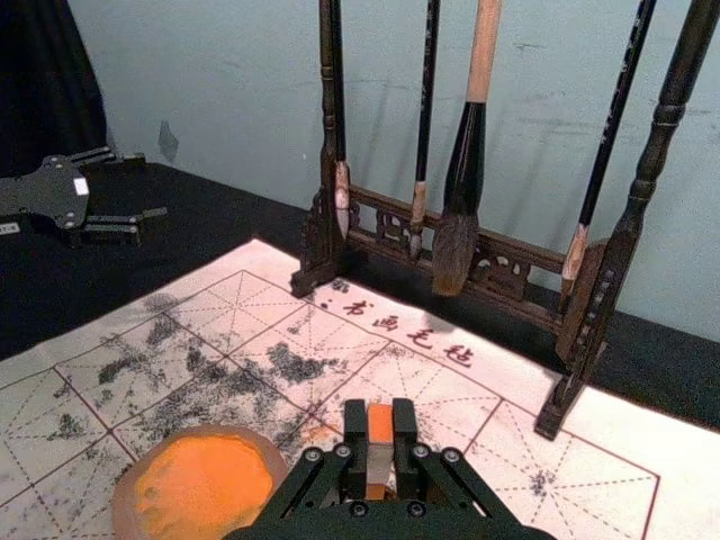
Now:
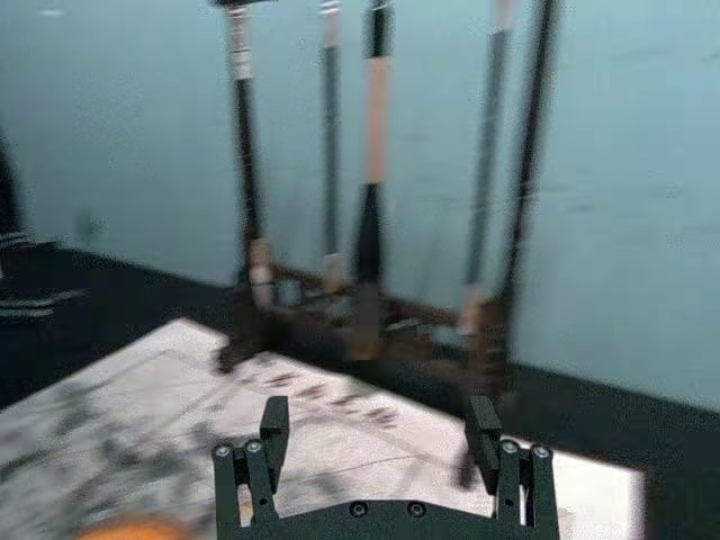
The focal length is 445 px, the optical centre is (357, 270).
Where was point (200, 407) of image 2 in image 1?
[278, 328]
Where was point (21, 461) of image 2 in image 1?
[121, 364]
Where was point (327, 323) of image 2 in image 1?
[408, 254]
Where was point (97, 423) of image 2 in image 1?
[183, 335]
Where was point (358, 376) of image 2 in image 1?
[435, 311]
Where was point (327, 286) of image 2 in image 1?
[414, 215]
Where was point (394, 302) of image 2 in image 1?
[484, 236]
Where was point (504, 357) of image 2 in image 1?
[609, 306]
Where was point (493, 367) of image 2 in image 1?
[597, 317]
